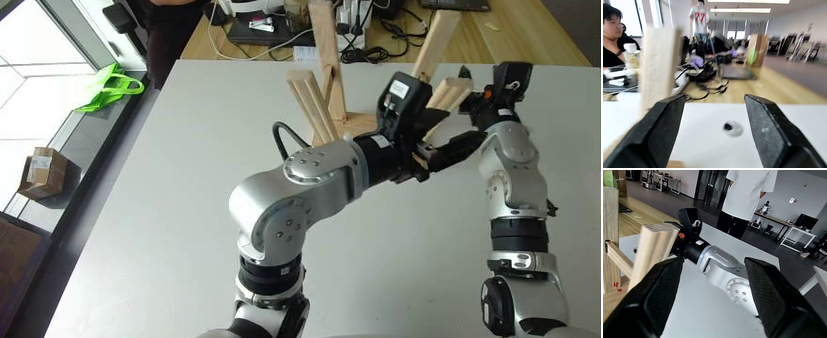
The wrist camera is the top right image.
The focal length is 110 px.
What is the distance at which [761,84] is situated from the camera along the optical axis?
2.048 feet

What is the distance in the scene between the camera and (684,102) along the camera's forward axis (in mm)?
102

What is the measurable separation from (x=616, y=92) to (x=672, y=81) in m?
0.501

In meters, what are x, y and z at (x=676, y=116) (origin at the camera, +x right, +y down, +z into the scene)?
(-0.029, 0.020, 0.082)

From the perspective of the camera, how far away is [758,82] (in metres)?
0.652

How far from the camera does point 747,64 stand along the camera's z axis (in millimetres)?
1117

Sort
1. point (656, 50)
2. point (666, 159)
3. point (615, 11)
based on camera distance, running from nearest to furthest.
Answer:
point (666, 159)
point (656, 50)
point (615, 11)

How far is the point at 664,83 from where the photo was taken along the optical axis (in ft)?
0.445

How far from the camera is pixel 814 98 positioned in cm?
47.4

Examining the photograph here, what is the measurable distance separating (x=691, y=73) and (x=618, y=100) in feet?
1.172

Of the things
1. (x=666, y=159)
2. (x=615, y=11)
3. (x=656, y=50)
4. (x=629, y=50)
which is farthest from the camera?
(x=615, y=11)

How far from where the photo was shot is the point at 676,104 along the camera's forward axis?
0.264ft

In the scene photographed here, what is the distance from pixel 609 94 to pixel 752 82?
0.716m

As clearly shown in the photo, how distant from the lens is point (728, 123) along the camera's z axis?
0.317 m

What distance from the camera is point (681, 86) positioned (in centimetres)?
51.0

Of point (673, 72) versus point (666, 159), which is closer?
point (666, 159)

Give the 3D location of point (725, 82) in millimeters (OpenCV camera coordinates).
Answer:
(66, -49, 642)

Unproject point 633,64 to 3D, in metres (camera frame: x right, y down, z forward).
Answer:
(-0.359, -0.113, 0.470)

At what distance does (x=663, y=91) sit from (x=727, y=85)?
1.592 feet

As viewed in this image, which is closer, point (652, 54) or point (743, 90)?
point (652, 54)

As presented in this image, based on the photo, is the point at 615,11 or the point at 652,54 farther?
the point at 615,11

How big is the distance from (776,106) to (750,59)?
43.26 inches
